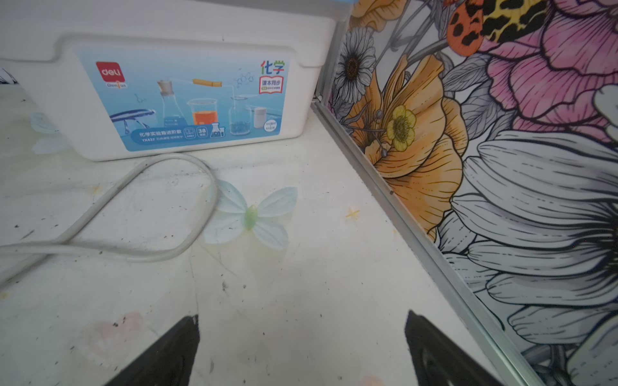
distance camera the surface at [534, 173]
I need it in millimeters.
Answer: 208 millimeters
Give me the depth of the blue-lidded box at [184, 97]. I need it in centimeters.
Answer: 22.2 centimeters
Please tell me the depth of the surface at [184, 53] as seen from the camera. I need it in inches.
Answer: 7.6 inches
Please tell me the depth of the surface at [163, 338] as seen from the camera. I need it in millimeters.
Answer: 78 millimeters
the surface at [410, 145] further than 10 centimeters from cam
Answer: yes
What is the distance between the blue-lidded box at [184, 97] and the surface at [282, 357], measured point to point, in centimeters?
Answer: 24.3 centimeters
